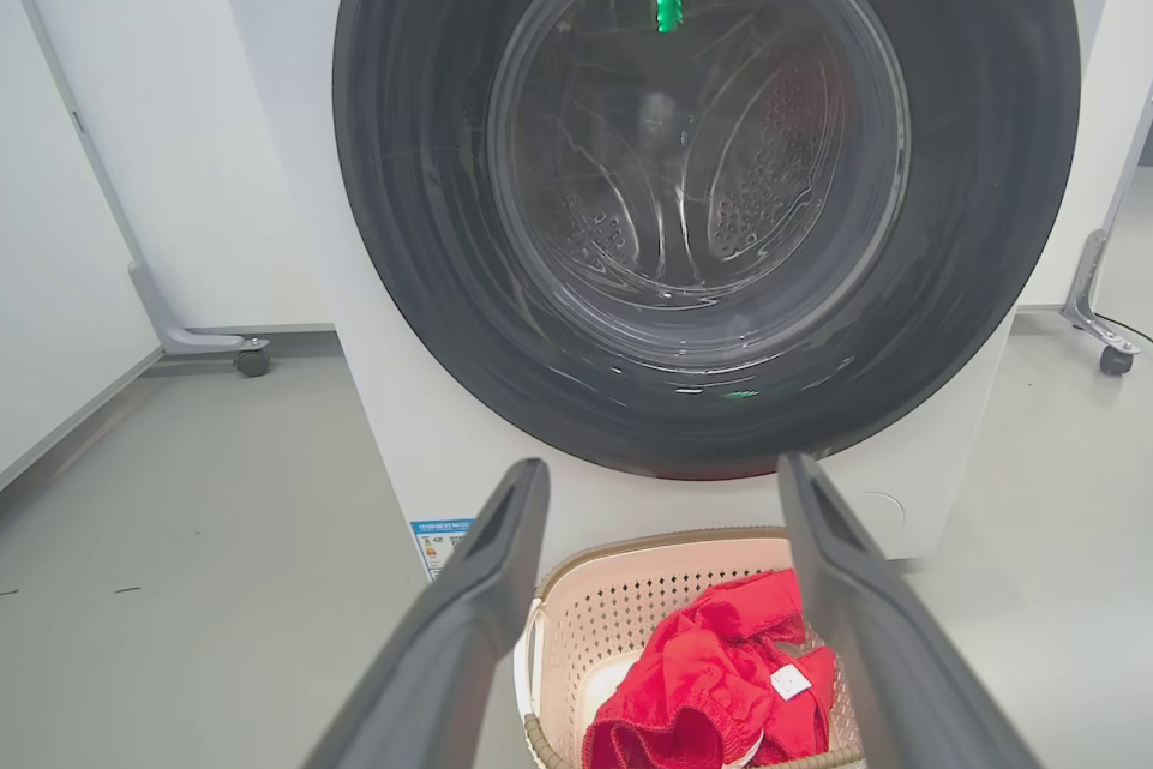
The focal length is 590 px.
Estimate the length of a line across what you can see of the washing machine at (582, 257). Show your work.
Physical span ≈ 50.4 cm
Opposite edges: (308, 257), (1037, 257)
Apparent span = 1037 - 308 = 729 px
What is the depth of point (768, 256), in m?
0.487
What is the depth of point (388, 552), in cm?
69.1
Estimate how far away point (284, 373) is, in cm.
107.0
